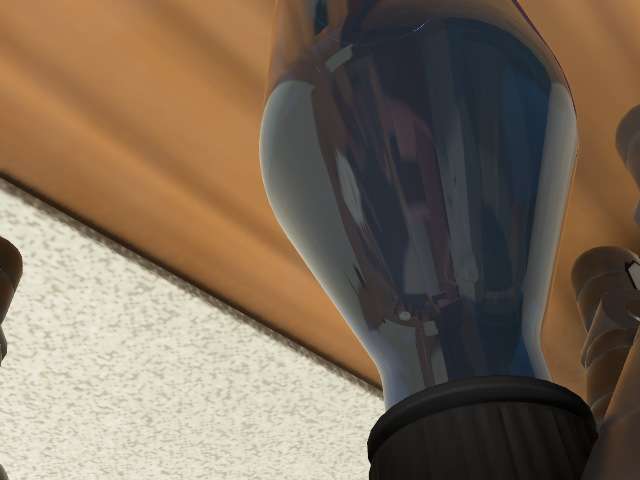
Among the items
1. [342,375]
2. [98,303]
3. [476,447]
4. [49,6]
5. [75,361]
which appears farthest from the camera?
[342,375]

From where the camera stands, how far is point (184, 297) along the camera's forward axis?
0.325 metres

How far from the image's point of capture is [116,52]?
250mm

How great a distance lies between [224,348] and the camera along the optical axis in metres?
0.354

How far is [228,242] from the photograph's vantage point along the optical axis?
1.046 ft

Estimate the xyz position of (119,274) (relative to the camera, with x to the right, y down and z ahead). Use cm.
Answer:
(-10.4, 1.8, 31.2)

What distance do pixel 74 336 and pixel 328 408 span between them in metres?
0.167

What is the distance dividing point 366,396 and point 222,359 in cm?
10.0

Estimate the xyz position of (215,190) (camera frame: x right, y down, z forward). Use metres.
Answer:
(-0.052, -0.025, 0.297)

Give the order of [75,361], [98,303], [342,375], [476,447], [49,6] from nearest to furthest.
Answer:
[476,447], [49,6], [98,303], [75,361], [342,375]

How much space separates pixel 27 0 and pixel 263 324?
20.8 cm

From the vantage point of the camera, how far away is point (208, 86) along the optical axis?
0.263m

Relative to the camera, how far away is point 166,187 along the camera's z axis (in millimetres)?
294

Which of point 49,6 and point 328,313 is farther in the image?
point 328,313

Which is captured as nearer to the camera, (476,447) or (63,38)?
(476,447)

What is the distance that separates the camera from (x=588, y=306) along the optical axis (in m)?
0.133

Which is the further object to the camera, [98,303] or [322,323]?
[322,323]

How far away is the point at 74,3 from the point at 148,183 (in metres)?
0.087

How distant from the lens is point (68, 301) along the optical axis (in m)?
0.321

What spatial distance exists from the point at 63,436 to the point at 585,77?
376 millimetres

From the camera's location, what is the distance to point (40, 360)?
1.144ft

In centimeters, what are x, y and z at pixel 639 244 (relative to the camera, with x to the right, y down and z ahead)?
(18.2, 0.3, 34.2)

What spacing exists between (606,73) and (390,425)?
252 millimetres
